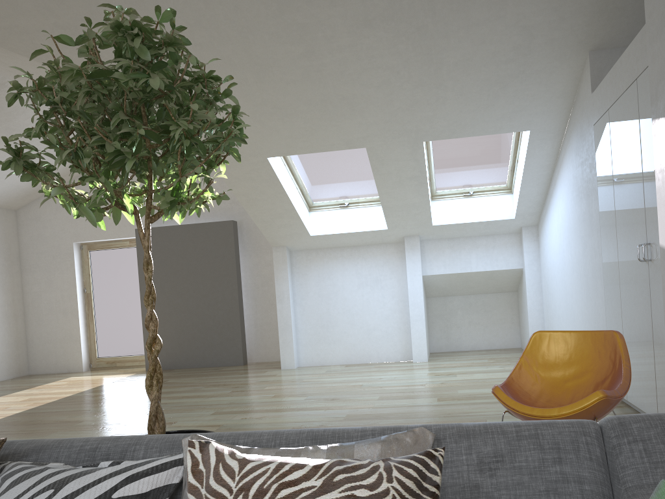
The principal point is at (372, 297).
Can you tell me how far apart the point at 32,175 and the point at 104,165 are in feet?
0.87

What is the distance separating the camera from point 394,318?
8.03 meters

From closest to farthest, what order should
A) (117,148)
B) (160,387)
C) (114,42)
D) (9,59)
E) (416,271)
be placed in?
(117,148) < (114,42) < (160,387) < (9,59) < (416,271)

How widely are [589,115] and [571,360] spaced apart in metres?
2.48

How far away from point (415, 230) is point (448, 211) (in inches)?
20.0

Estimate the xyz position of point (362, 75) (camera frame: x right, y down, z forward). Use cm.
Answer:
(-9, -189, 492)

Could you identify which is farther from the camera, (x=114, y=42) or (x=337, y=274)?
(x=337, y=274)

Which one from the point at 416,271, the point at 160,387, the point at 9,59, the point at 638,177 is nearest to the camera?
the point at 160,387

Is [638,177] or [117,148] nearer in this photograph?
[117,148]

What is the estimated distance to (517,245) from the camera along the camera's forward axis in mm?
7788

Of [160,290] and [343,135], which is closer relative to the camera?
[343,135]

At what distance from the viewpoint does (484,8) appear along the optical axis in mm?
4288

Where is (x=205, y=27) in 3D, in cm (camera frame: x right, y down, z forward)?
(-128, -206, 441)

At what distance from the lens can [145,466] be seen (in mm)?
1397

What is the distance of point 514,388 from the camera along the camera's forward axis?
3254 millimetres

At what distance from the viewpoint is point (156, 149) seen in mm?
2237

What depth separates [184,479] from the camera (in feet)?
4.56

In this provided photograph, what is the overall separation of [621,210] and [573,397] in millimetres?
1640

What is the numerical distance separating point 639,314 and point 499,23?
243cm

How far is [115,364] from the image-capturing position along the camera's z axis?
970cm

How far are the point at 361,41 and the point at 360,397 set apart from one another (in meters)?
3.15

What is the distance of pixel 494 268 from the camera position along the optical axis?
25.7 ft

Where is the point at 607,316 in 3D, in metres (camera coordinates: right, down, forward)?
(1.91, 0.15, 4.69)
